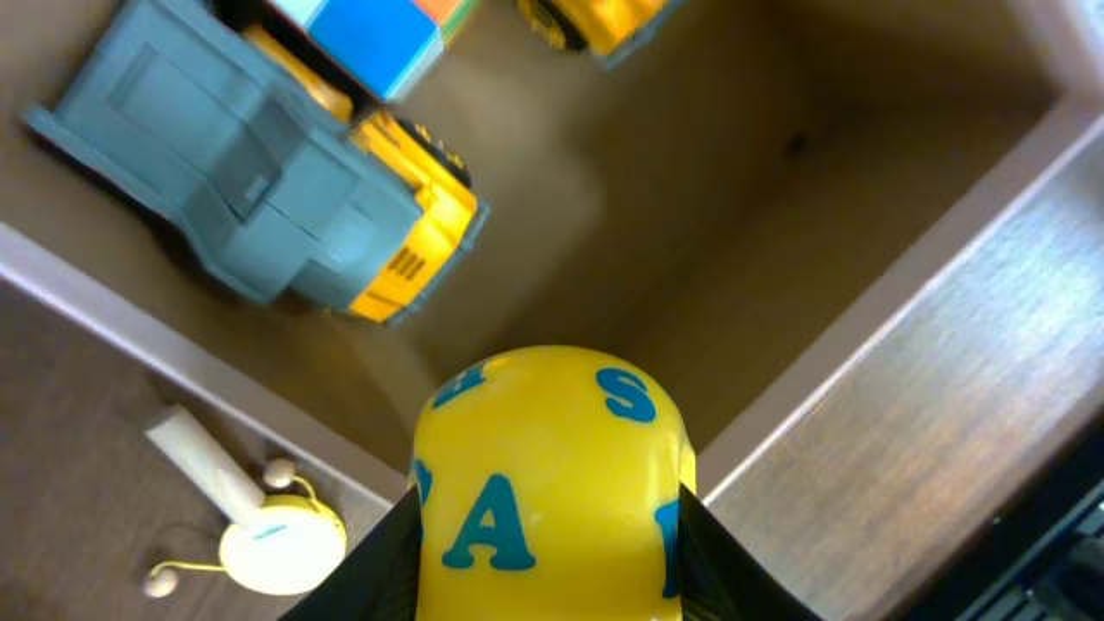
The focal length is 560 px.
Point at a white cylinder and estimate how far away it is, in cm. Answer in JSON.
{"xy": [178, 433], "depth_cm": 20.9}
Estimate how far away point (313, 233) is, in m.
0.135
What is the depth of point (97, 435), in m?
0.222
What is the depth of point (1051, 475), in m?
0.308
